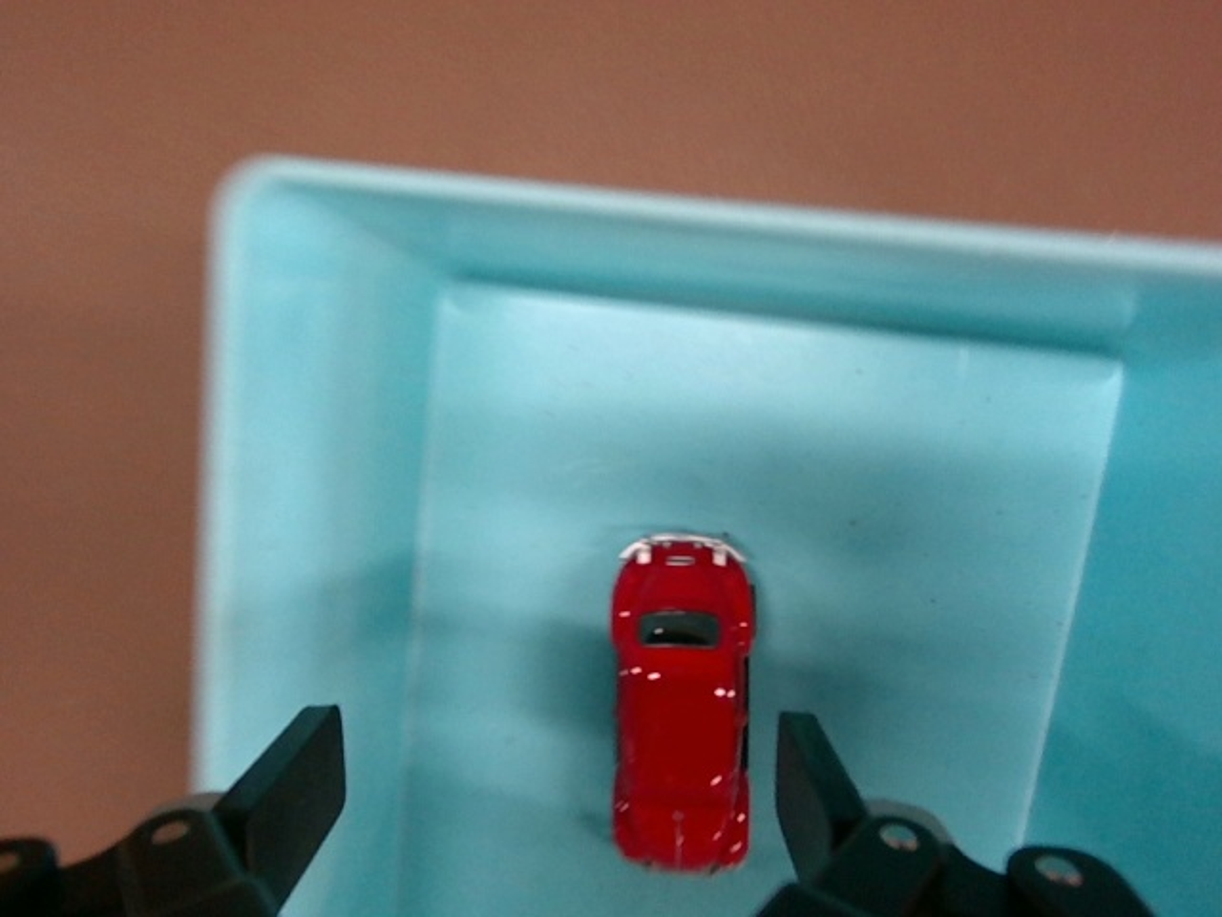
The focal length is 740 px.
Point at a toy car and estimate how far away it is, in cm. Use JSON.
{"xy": [684, 597], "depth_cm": 22.5}
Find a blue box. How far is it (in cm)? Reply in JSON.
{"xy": [948, 430], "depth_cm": 23.6}
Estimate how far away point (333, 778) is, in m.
0.145
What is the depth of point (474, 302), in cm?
25.0
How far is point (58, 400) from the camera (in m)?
0.277
